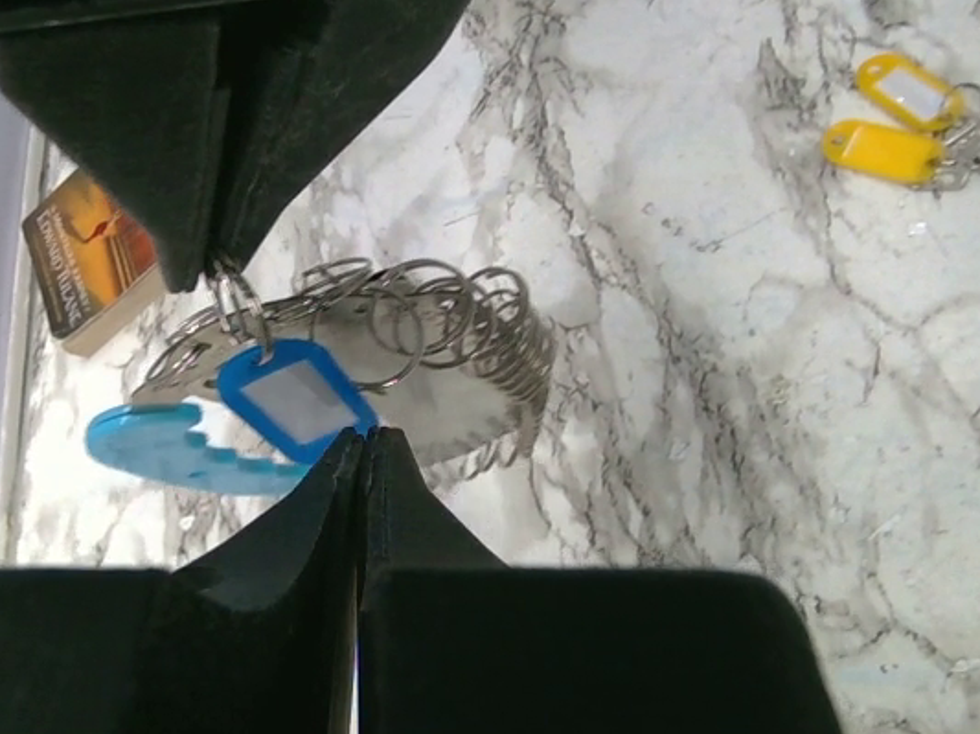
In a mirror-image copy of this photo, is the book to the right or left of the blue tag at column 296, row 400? right
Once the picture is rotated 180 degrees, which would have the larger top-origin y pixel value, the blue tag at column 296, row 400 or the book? the book
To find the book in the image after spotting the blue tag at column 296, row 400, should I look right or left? left
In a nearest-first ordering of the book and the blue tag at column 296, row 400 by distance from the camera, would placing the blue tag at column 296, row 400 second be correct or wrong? wrong
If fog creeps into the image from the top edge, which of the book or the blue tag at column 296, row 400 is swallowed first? the book
